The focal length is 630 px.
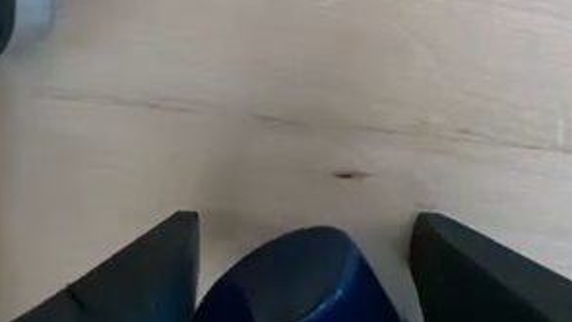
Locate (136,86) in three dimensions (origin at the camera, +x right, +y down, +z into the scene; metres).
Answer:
(-0.025, -0.013, 0.105)

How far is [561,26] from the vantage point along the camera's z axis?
100 mm

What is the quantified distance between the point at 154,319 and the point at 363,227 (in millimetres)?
46

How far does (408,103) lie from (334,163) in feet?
0.05

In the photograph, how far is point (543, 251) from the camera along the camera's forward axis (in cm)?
11.0

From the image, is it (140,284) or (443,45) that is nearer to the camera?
(140,284)

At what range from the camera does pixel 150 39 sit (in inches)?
4.04

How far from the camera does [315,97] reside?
104 millimetres

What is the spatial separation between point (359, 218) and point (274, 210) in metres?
0.01

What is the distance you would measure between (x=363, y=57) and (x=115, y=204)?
50mm

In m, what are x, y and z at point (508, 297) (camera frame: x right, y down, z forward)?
(0.026, 0.016, 0.077)

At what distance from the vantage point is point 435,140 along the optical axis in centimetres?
10.5

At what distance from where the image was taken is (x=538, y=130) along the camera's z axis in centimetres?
10.4

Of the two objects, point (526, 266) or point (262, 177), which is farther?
point (262, 177)

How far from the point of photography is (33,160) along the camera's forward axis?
0.11 m

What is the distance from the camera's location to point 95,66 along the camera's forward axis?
0.341 feet
